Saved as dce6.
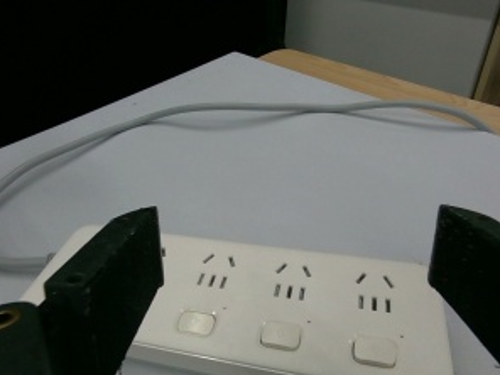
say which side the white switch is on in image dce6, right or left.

Right.

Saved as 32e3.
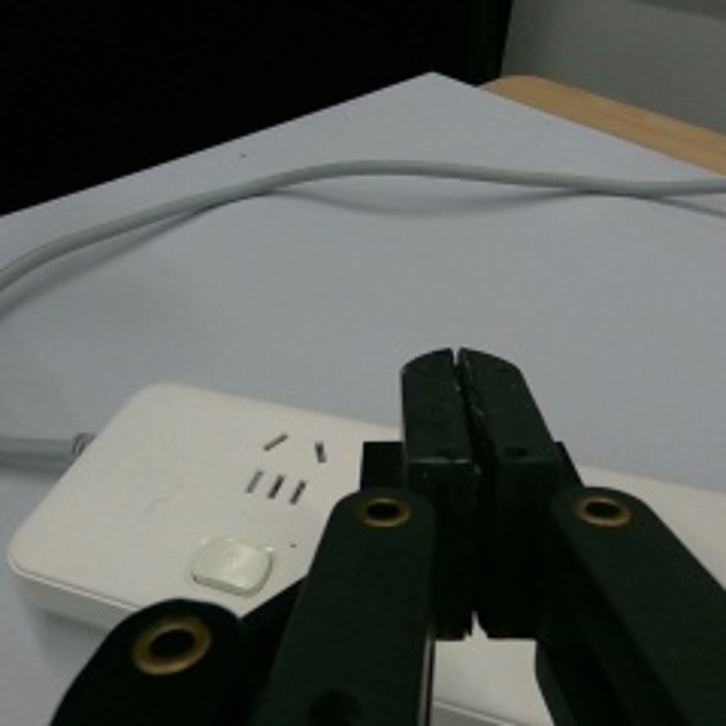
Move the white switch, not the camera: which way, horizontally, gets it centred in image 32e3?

Right.

